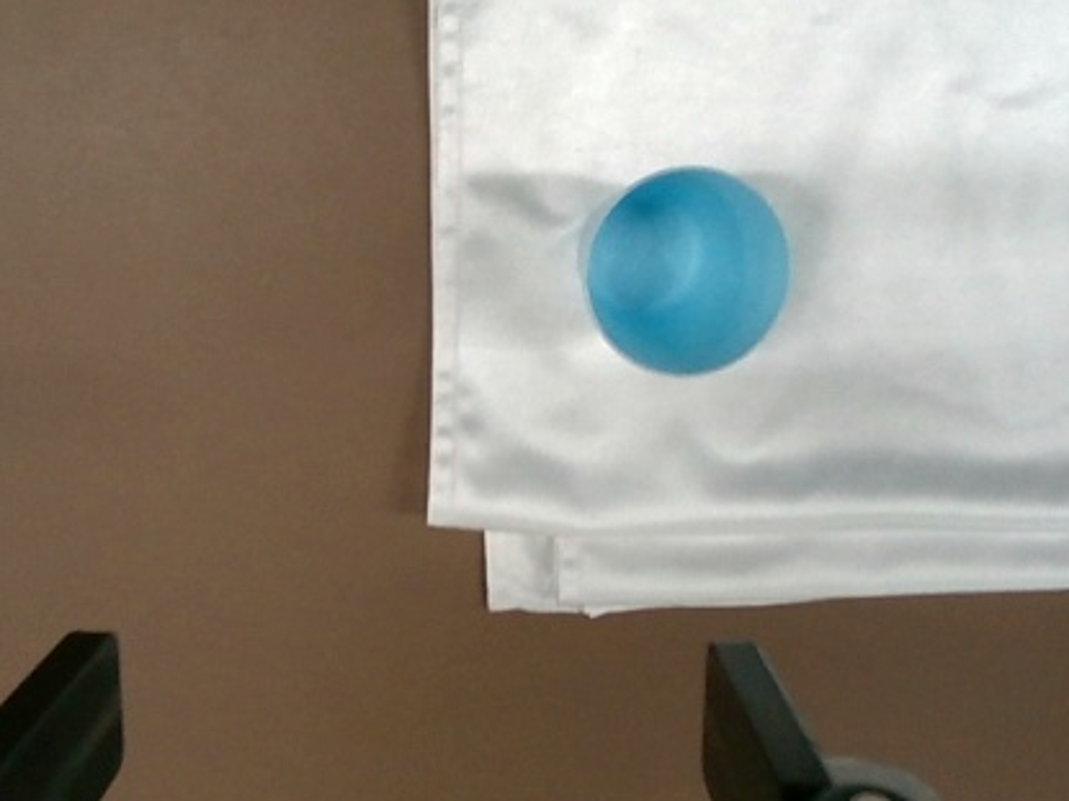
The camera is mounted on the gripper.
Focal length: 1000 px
width (the blue cup) (inches): 3.1
lens-to-cloth distance (inches): 16.8
the blue cup located at (689, 253) / the cloth located at (974, 14) distance (inches): 7.2
